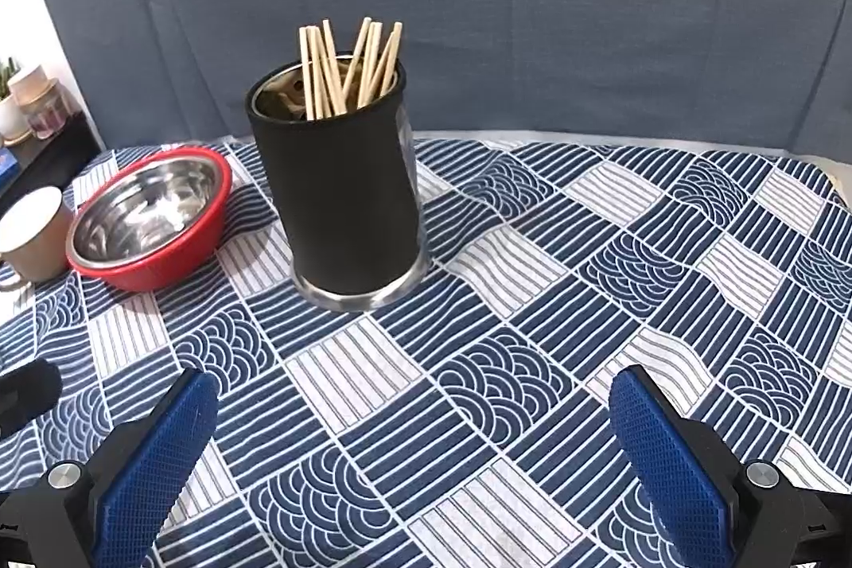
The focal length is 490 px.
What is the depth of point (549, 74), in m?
0.451
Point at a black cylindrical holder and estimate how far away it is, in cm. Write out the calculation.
Location: (345, 199)
Edges: (271, 194), (414, 176)
Size in pixels = sqrt((414 - 271)^2 + (194 - 176)^2) = 144 px
Physical size: about 9.8 cm
Distance from the camera = focal length * physical size / size in pixels = 490 * 9.8 / 144 = 33.3 cm
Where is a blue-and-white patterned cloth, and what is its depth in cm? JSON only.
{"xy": [568, 342], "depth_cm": 32.8}
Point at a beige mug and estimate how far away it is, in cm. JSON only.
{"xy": [31, 235], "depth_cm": 38.6}
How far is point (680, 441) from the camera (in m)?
0.083
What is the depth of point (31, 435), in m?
0.294
